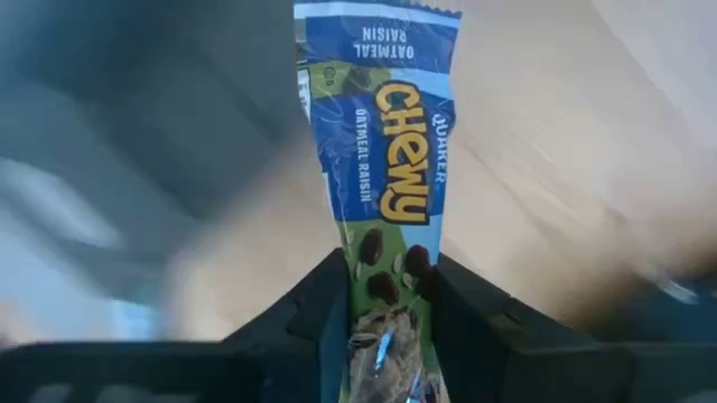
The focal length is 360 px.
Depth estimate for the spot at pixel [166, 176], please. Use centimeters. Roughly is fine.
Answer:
23 centimeters
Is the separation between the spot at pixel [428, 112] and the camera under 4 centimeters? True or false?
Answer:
false
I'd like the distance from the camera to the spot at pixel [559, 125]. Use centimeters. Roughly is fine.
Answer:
21 centimeters
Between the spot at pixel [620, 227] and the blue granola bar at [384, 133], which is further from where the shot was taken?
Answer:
the spot at pixel [620, 227]
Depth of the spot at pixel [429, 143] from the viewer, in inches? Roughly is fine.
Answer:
3 inches
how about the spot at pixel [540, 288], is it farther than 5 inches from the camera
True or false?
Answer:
true
